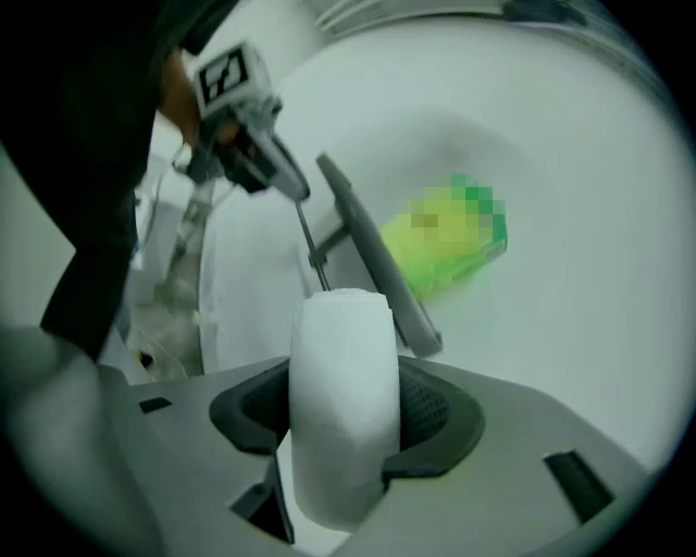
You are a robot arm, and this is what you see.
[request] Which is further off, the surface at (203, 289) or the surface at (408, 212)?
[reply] The surface at (203, 289).
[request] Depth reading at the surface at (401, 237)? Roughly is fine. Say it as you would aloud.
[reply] Fourteen centimetres.
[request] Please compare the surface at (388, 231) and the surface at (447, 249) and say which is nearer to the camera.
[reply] The surface at (447, 249).
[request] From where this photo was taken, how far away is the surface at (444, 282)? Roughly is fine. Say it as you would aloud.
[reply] Thirteen centimetres.
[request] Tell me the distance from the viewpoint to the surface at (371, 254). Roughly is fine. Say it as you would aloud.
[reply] Fourteen centimetres.
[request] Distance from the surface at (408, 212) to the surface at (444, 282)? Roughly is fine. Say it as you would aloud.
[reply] Fourteen centimetres.
